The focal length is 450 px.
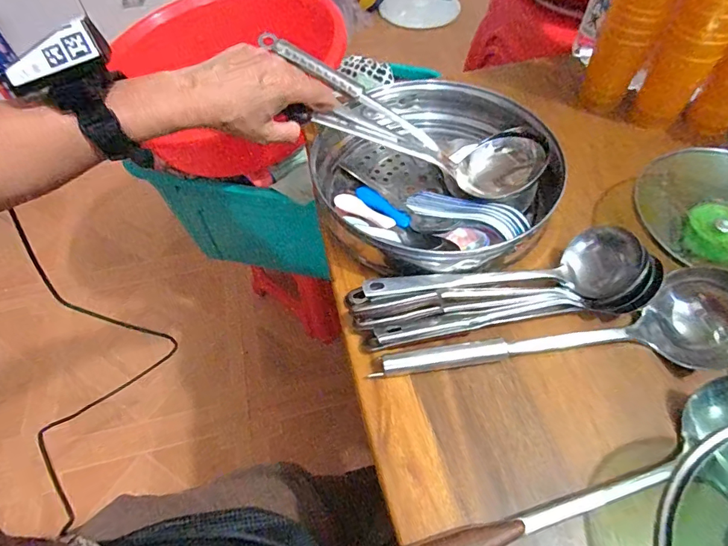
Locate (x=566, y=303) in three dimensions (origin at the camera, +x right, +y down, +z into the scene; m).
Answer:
(0.178, 0.027, 0.393)

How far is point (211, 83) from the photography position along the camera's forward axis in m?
0.386

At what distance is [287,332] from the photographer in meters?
1.199

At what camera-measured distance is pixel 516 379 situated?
1.218 feet

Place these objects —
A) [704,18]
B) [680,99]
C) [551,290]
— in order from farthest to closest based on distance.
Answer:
[680,99] > [704,18] > [551,290]

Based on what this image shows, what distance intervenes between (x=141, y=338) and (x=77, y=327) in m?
0.278

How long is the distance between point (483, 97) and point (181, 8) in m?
0.606

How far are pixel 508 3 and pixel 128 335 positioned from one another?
119.9 cm

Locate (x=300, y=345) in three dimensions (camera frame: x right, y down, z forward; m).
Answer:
(-0.169, 0.193, 1.184)

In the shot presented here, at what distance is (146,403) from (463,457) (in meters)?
0.999

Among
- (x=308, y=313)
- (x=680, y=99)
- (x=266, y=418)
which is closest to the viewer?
(x=680, y=99)

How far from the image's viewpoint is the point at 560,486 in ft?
1.055

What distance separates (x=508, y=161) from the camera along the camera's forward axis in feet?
1.506

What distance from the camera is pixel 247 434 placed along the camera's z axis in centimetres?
106.6

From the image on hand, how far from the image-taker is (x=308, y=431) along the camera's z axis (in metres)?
1.065

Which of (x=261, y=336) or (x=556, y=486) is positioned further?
(x=261, y=336)

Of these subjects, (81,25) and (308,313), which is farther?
(308,313)

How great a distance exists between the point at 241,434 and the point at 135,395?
0.290 m

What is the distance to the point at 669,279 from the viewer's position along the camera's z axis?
0.374 metres

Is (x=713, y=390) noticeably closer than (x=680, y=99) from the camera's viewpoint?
Yes

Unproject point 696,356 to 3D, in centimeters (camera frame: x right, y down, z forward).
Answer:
(26.9, 6.7, 36.1)

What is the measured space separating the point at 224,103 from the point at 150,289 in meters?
1.087

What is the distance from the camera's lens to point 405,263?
414 mm
